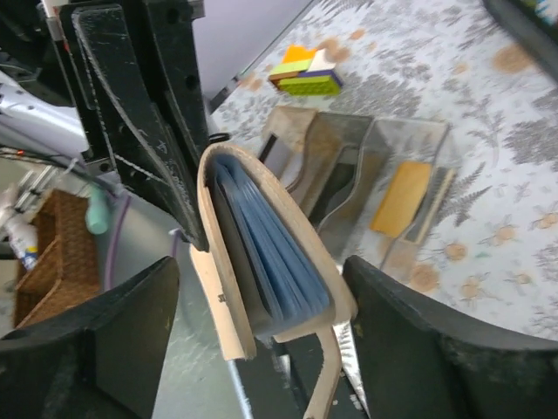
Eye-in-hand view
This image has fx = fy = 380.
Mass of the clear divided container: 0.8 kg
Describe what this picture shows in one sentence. A black gripper holds a beige item with blue-grey layers inside it, above a table with a floral-patterned cover, a clear divided container and some colorful sticky-note-like pads.
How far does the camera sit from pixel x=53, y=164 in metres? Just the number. 0.77
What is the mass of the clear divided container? The clear divided container has a mass of 0.8 kg.
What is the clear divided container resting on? The floral-patterned table cover
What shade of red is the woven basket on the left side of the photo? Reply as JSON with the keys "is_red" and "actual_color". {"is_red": false, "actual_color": "brown"}
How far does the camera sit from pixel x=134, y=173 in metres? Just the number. 0.22
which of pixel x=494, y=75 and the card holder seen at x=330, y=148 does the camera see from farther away card holder seen at x=330, y=148
